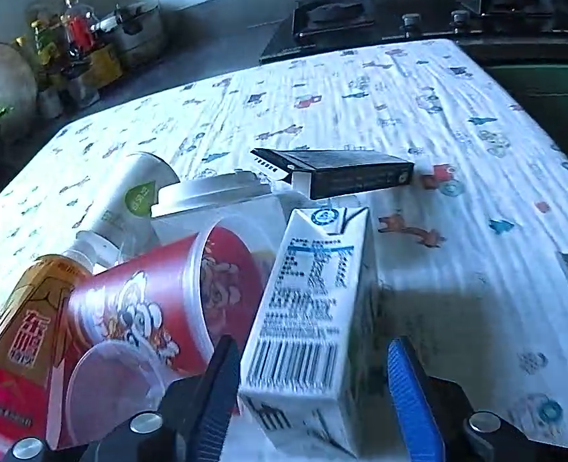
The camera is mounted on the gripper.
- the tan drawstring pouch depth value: No tan drawstring pouch visible.
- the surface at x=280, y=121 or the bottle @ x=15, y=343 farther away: The surface at x=280, y=121.
